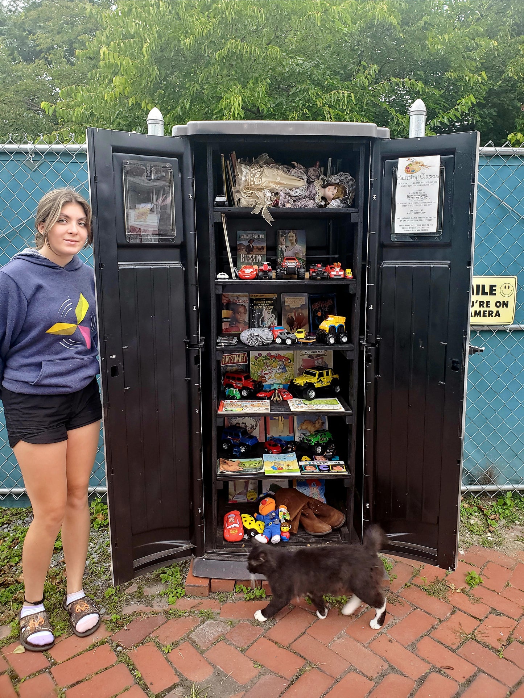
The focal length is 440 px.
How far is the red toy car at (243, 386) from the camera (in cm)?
319.1
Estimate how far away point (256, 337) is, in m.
2.816
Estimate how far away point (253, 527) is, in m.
2.947
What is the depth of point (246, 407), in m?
2.928
